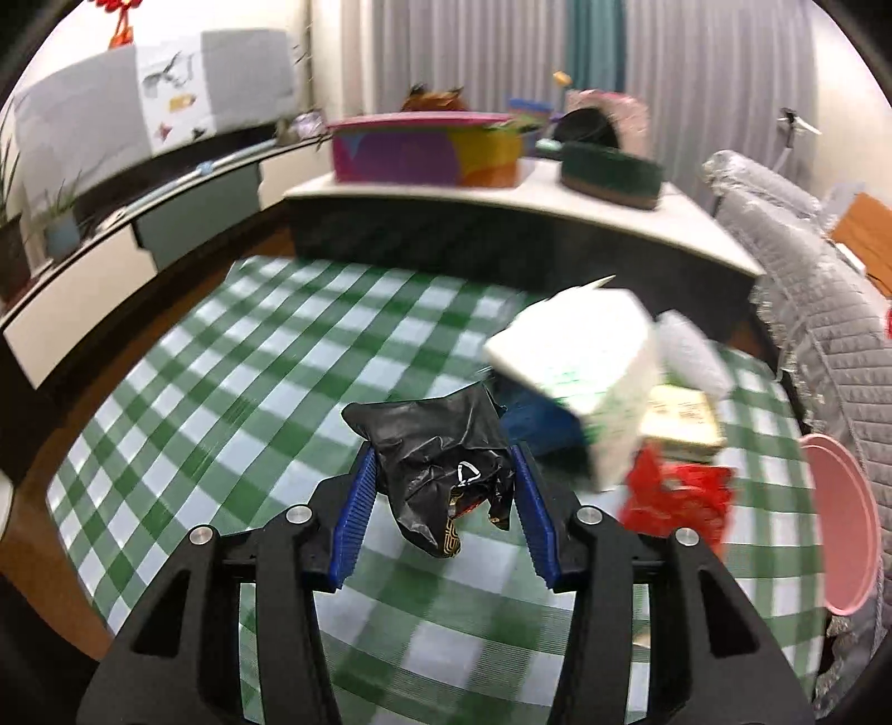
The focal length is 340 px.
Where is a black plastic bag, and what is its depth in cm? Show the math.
Location: (444, 459)
Endpoints: (380, 490), (502, 430)
Apparent size = sqrt((502 - 380)^2 + (490 - 430)^2) = 136 px
Physical size: about 4.6 cm
Depth = focal length * physical size / apparent size = 340 * 4.6 / 136 = 11.5 cm
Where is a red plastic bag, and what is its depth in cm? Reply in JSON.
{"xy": [670, 497], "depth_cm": 14.2}
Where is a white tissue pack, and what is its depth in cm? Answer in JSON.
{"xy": [583, 346], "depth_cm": 17.8}
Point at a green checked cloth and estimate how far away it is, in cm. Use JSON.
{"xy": [224, 429], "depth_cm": 22.6}
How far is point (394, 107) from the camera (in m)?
1.776
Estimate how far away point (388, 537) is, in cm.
17.6
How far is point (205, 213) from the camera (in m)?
0.945
